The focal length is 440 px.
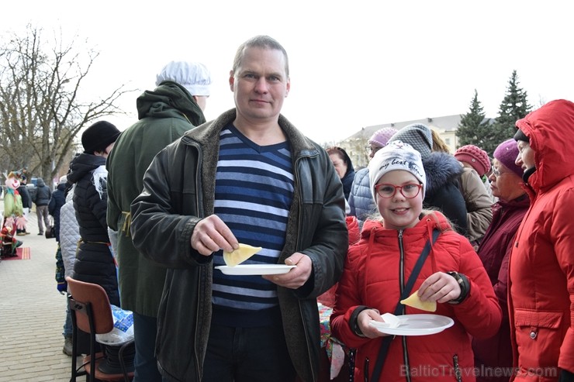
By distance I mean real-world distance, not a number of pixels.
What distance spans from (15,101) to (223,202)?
30355mm

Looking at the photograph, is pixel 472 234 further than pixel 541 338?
Yes

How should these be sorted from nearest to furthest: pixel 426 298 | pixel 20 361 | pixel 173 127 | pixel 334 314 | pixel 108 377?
pixel 426 298
pixel 334 314
pixel 173 127
pixel 108 377
pixel 20 361

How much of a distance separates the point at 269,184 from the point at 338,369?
1299 millimetres

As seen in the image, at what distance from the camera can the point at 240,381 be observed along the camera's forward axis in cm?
200

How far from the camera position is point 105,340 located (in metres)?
3.40

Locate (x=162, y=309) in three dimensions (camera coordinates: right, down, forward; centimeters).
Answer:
(-56, 53, 198)

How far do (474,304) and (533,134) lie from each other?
82 cm

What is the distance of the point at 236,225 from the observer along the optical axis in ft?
6.48

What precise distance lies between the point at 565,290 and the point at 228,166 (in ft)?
5.10

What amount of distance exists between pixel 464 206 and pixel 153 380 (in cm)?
241

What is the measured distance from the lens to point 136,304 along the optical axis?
8.21ft

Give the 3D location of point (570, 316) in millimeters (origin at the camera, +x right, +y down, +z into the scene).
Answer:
(1163, 515, 1812)

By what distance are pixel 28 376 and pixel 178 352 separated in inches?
148

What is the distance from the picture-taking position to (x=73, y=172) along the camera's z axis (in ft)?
13.6

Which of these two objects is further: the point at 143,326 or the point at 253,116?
the point at 143,326

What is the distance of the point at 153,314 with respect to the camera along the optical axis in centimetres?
241

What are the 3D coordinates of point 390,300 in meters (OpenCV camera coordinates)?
(0.48, 0.51, 2.04)

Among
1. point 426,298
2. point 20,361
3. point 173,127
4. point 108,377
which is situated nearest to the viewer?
point 426,298

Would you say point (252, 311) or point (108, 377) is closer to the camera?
point (252, 311)

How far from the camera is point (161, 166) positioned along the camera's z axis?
202 centimetres

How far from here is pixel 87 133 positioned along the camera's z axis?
434 cm

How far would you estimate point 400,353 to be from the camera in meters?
1.99
